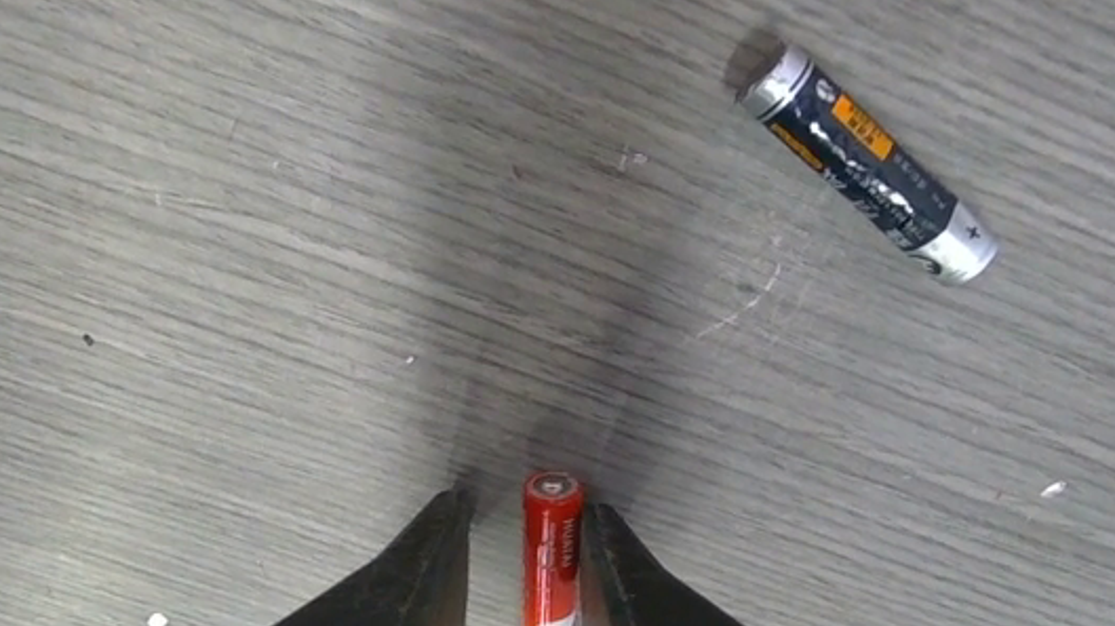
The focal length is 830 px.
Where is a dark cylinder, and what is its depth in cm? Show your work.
Location: (867, 163)
Opposite edges: (737, 46), (978, 275)
Size in the image = sqrt((978 - 737)^2 + (275 - 46)^2) = 332 px
True size ≈ 4.6 cm
Distance = focal length * true size / size in the image = 830 * 4.6 / 332 = 11.5 cm
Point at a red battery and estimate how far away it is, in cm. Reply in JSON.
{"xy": [553, 574], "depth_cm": 14.9}
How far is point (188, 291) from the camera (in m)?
0.133
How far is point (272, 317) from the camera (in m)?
0.134
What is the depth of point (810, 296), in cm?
12.8
